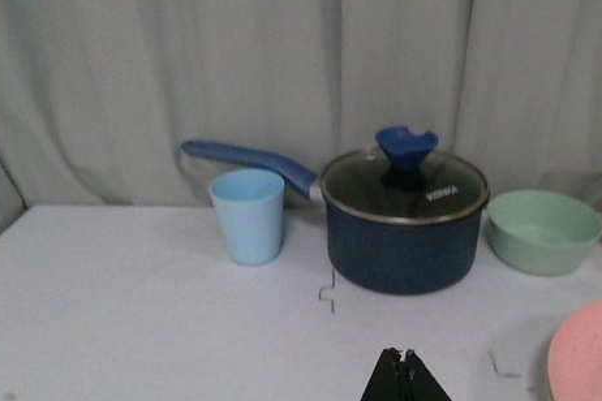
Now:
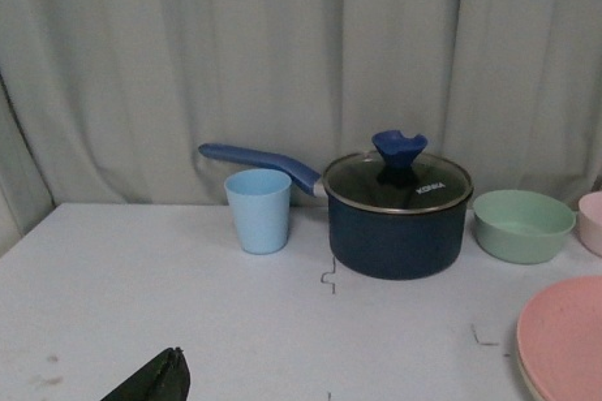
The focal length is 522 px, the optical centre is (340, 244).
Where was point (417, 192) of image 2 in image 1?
[427, 198]
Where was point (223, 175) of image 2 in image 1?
[209, 174]
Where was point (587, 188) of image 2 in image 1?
out of view
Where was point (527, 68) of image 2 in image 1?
[551, 54]
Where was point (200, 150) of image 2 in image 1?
[182, 148]
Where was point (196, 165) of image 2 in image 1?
[179, 164]
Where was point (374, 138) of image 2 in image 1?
[378, 136]
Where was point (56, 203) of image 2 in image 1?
[27, 205]
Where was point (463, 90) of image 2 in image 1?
[478, 80]
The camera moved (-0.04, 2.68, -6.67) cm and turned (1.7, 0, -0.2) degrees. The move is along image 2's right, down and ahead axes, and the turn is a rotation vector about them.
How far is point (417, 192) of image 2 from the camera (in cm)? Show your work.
Same point in image 1: (427, 198)
Lens distortion: small
Corrected for the turn = (427, 198) rotated by (-1.7, 0, 0.2) degrees = (427, 214)
Disparity in y = 214 - 192 = 22 px
Pixels from centre = 214 - 244 = -30 px
Depth = (focal length · move down - pixels from centre · move ahead) / disparity = (522 · 2.68 - (-30) · (-6.67)) / 22 = (1398.96 - 200.1) / 22 = 1198.86 / 22 = 54.5 cm
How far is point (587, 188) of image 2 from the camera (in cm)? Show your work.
Same point in image 1: out of view, so can't triangulate
Depth by eye ≈ 68.0 cm
